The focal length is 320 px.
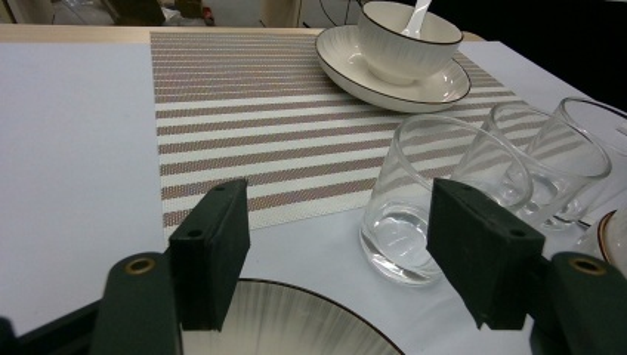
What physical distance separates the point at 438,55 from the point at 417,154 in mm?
173

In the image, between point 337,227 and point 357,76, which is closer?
point 337,227

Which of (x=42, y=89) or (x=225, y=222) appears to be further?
(x=42, y=89)

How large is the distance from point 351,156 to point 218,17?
216.4 centimetres

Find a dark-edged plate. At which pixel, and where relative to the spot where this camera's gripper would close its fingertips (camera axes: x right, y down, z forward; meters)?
[296, 326], offset (-0.017, 0.061, 0.034)

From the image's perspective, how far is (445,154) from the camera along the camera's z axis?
202 millimetres

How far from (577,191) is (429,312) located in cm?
11.1

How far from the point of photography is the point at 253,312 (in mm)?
146

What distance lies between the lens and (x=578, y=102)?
9.68 inches

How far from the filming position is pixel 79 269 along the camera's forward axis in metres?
0.174

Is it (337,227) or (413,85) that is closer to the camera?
(337,227)

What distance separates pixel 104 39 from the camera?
35.3 cm

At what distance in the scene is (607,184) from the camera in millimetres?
222

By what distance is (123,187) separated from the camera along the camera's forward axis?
21.7 centimetres

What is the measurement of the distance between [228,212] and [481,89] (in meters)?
0.449

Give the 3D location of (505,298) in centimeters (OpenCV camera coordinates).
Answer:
(4.4, 2.7, 7.3)

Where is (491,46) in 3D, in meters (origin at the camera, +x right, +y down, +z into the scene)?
(0.318, -0.234, 0.566)

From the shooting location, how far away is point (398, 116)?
1.133ft
